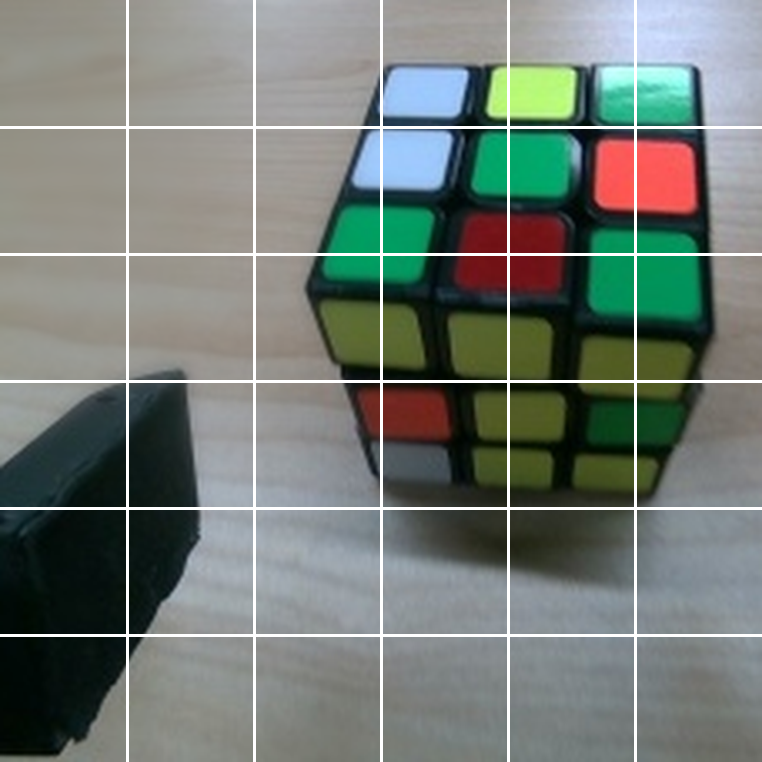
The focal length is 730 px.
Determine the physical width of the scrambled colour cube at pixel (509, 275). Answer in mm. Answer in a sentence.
To fit around the scrambled colour cube at pixel (509, 275), the fingers should spread 58 millimetres.

